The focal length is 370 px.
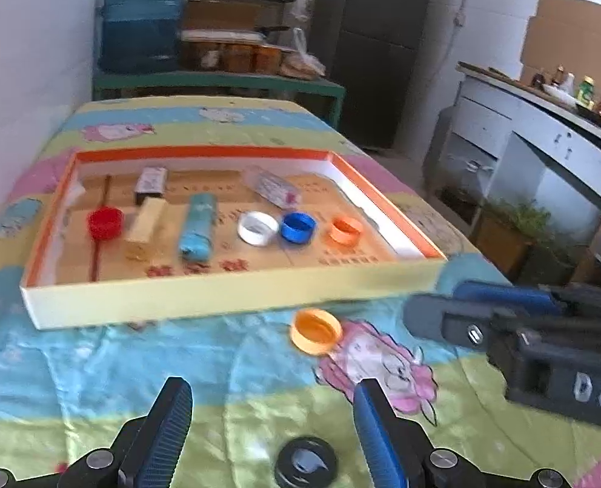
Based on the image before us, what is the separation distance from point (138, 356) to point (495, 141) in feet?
4.958

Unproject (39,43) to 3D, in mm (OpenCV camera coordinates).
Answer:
(-359, -304, 380)

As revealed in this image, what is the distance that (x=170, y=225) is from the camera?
29.7cm

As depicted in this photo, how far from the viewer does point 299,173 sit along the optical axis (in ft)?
1.457

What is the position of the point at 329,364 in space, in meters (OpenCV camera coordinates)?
(0.018, 0.072, 0.216)

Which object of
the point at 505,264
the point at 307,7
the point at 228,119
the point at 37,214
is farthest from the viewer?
the point at 307,7

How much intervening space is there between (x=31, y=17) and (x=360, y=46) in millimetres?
2024

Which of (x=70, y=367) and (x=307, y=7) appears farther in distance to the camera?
(x=307, y=7)

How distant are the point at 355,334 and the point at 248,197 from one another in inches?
7.52

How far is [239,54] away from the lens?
1.105 metres

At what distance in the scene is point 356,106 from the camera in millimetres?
2233

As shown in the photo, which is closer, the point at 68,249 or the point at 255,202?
the point at 68,249

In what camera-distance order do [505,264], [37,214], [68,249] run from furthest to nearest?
[505,264], [37,214], [68,249]

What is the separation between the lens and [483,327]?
12.1 centimetres

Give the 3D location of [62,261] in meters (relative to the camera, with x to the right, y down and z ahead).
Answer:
(-0.176, 0.009, 0.237)

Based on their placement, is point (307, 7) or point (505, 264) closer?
point (505, 264)

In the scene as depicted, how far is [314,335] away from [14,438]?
0.184 m

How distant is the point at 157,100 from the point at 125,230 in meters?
0.553

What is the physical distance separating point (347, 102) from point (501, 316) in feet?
7.491

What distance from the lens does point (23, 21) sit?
0.306 meters

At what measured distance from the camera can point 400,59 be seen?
6.975ft

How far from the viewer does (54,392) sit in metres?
0.154

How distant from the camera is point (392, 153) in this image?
2.535 metres
